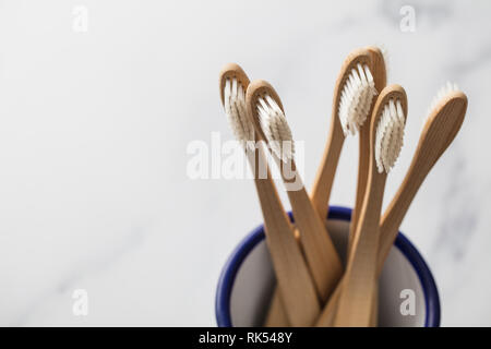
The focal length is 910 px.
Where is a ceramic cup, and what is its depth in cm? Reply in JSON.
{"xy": [394, 280], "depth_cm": 34.9}
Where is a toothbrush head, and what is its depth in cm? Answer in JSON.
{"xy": [388, 127], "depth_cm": 29.5}
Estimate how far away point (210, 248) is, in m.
0.437
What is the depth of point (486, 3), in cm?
46.9
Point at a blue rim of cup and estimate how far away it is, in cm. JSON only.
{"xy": [333, 215], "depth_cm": 35.1}
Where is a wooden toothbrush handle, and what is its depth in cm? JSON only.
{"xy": [285, 252], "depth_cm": 33.7}
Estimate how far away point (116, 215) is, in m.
0.441
